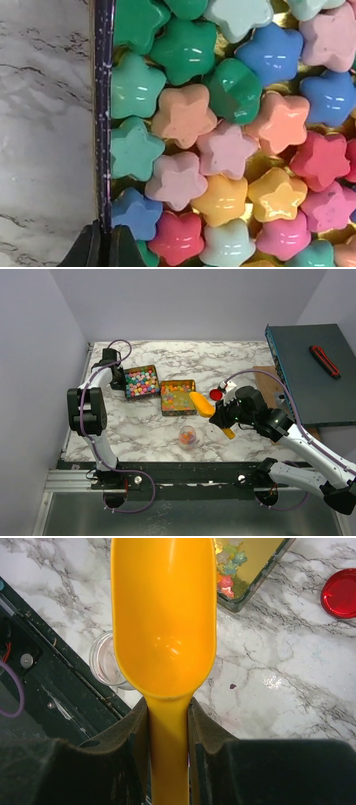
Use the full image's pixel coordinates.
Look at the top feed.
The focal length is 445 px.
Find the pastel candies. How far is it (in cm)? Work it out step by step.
Position in the image: (250, 108)
Endpoints: (214, 71), (256, 116)
Span in pixels = sqrt((256 - 214)^2 + (116 - 71)^2) = 62 px
True span: about 2.2 cm
Depth = focal length * true span / span in pixels = 445 * 2.2 / 62 = 15.8 cm
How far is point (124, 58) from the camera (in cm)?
14.8
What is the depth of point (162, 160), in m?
0.167
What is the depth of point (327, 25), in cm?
14.9
